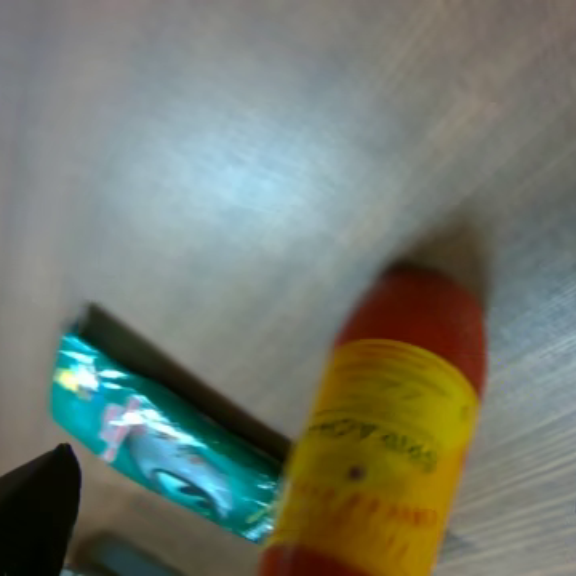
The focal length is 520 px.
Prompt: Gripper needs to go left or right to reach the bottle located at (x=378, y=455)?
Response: right

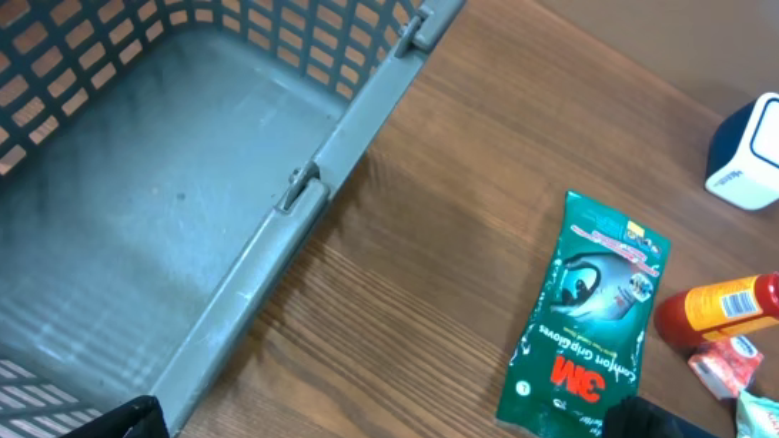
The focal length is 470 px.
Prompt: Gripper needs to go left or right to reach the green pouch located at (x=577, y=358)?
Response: right

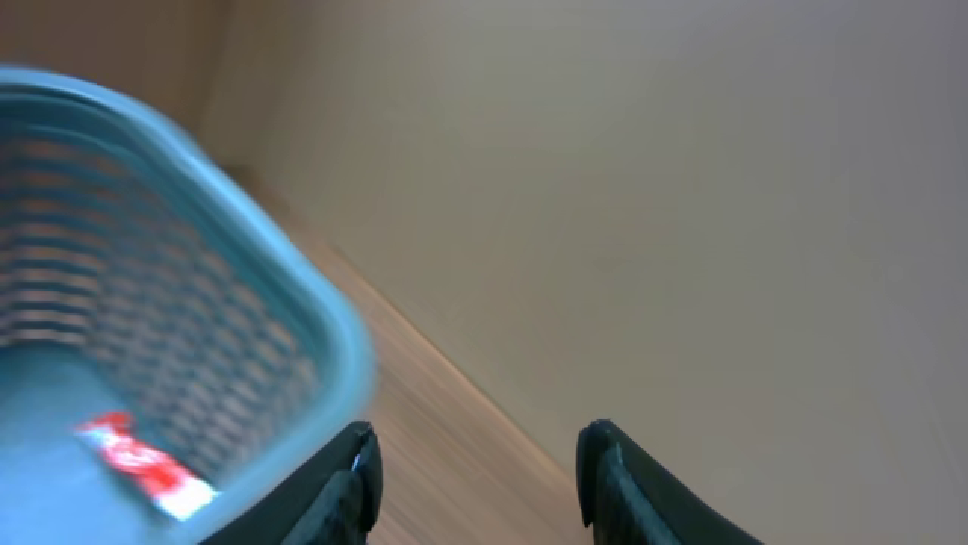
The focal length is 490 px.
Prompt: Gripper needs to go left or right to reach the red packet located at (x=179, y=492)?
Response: left

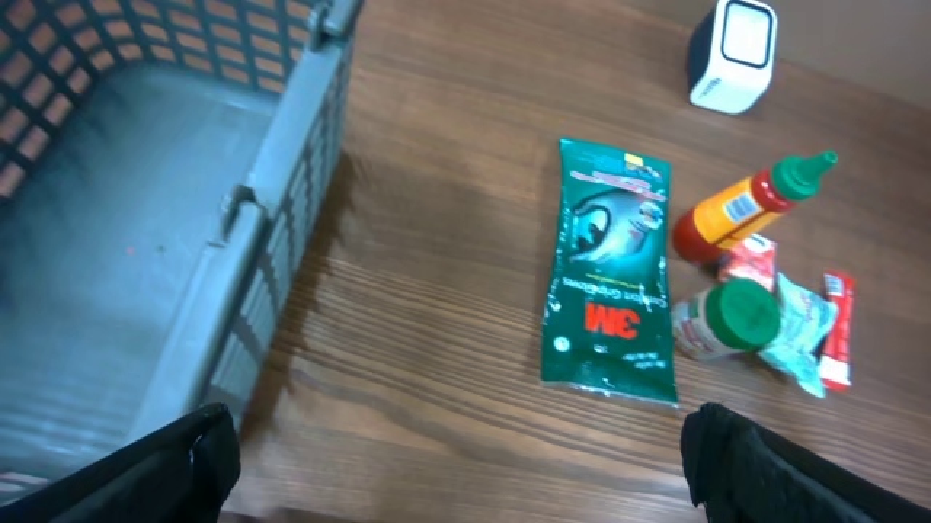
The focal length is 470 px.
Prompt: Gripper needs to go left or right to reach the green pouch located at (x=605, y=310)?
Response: right

